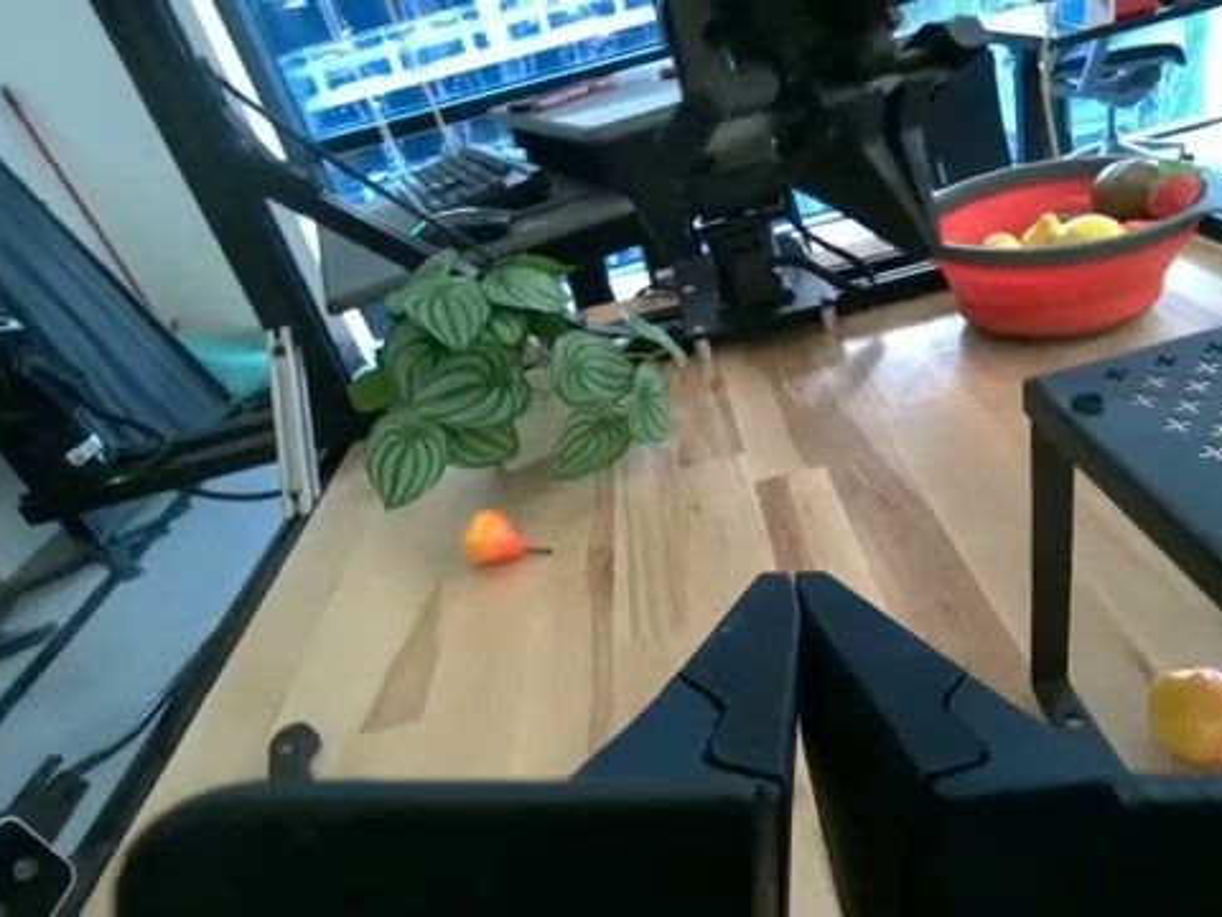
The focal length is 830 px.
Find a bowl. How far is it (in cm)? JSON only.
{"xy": [1062, 291], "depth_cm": 53.1}
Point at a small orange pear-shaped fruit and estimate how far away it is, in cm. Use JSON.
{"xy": [492, 543], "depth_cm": 47.9}
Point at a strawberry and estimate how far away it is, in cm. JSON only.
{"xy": [1177, 189], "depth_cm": 54.1}
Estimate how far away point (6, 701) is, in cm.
221.8
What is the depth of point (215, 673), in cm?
45.9
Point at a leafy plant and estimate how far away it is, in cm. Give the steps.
Pixel: (487, 327)
Opposite edges: (349, 392), (668, 335)
Size in pixels = sqrt((668 - 349)^2 + (392 - 335)^2) = 324 px
Actual size ≈ 21.4 cm
Depth = focal length * actual size / size in pixels = 830 * 21.4 / 324 = 54.8 cm
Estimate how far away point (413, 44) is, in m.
3.282
